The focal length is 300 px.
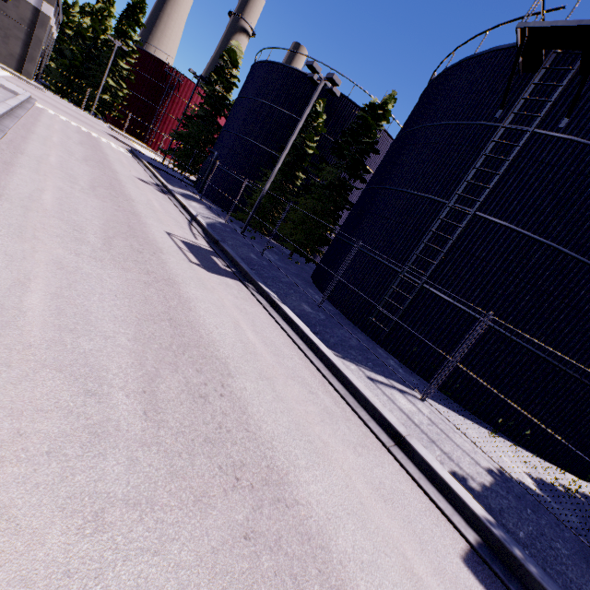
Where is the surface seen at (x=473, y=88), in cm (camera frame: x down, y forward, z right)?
(-831, 1190, 719)

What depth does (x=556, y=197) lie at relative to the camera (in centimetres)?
947

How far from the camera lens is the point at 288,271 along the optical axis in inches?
625

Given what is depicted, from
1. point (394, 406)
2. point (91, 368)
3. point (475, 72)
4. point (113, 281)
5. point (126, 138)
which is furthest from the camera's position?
point (126, 138)

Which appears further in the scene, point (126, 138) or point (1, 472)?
point (126, 138)

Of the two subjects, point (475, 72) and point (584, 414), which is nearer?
point (584, 414)

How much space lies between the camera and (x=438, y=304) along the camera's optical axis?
35.9 feet

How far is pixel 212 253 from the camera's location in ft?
36.6

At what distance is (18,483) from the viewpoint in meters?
2.23

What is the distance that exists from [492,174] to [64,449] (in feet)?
43.6

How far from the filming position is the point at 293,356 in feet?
22.7

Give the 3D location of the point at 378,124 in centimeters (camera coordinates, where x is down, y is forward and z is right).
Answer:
(-1137, 1972, 558)

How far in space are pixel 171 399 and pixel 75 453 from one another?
3.93 feet

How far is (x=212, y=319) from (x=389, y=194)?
434 inches

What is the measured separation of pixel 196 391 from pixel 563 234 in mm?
11632

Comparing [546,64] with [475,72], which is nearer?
[546,64]

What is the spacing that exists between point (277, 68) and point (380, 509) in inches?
1131

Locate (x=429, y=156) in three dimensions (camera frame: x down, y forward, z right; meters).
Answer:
(-5.90, 12.55, 5.71)

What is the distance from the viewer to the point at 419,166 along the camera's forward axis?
12.8 m

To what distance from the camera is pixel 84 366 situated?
349 cm

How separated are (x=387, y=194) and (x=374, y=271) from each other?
3.98m

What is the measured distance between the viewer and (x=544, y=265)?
954cm

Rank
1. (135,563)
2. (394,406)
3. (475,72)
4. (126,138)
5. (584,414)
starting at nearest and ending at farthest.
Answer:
(135,563) < (394,406) < (584,414) < (475,72) < (126,138)
